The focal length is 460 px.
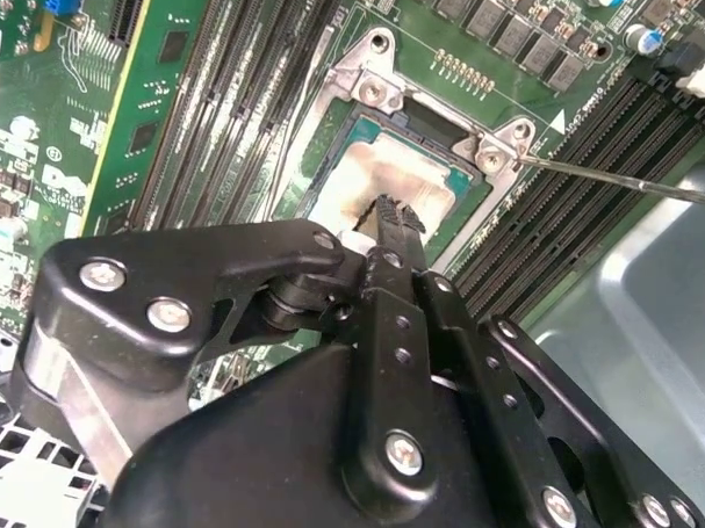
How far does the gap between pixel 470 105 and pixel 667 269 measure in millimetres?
92

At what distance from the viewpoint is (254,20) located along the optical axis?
0.444 ft

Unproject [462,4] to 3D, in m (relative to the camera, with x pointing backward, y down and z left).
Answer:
(-0.132, -0.076, -0.032)

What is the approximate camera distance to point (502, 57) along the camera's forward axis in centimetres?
14.1

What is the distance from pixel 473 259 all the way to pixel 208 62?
0.12m

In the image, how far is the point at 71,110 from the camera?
0.15 m

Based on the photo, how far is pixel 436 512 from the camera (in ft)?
0.21

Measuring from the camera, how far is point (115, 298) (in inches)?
2.61

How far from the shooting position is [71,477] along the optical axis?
0.24m

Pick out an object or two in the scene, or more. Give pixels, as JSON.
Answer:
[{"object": "thin wire locking lever", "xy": [626, 181]}]

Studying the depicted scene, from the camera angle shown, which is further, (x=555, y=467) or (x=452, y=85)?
(x=452, y=85)

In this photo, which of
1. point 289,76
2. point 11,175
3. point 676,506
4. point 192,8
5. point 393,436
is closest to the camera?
point 393,436

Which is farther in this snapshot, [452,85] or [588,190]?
[588,190]

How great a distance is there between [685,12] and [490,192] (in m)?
0.08

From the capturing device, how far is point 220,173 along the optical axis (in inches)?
6.43

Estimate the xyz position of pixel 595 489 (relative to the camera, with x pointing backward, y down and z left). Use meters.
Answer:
(-0.090, 0.045, -0.048)

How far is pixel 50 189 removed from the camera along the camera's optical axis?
0.559ft
